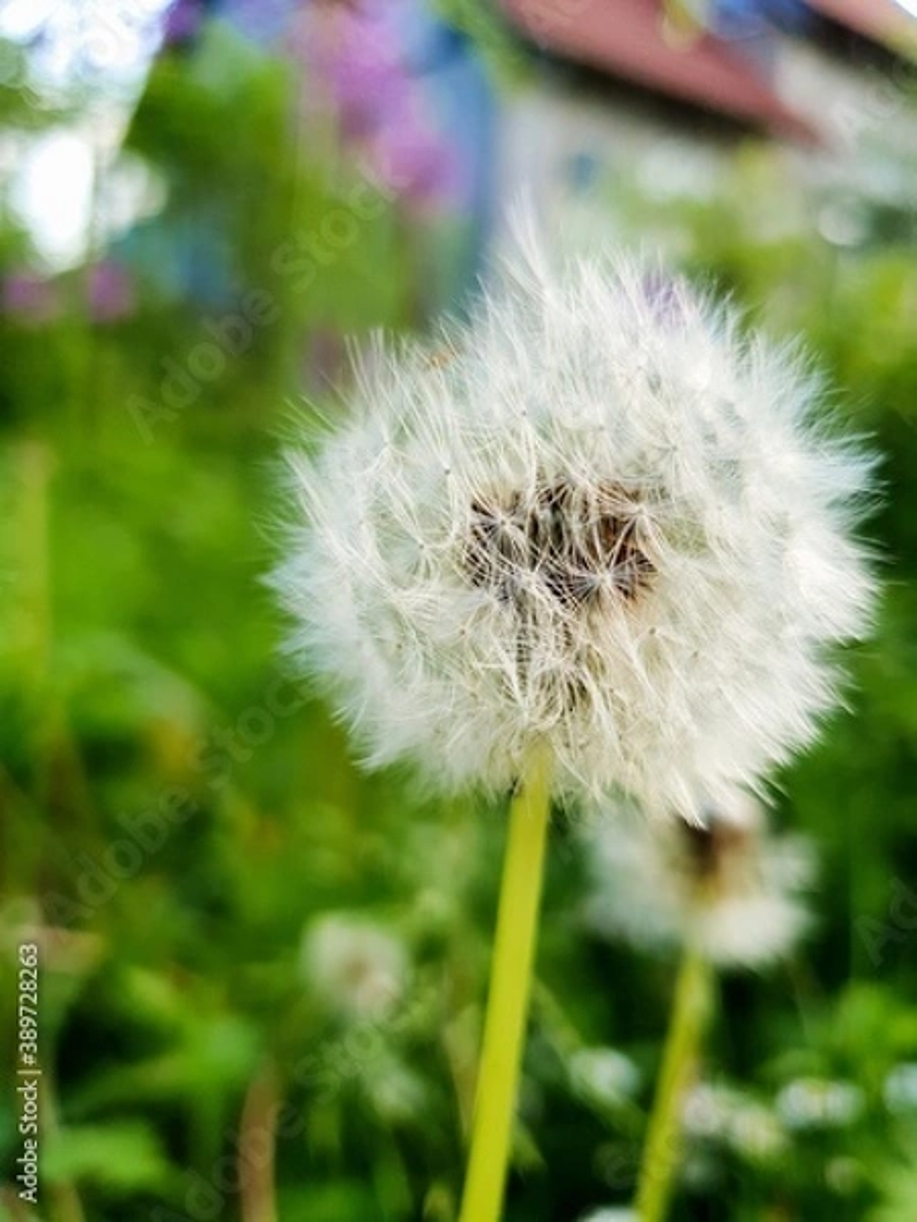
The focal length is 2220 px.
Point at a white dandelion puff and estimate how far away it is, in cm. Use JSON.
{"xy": [581, 544], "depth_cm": 17.4}
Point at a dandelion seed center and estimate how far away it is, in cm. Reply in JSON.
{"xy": [559, 544], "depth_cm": 17.6}
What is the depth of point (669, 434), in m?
0.176
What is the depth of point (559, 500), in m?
0.176
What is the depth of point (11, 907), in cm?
26.2
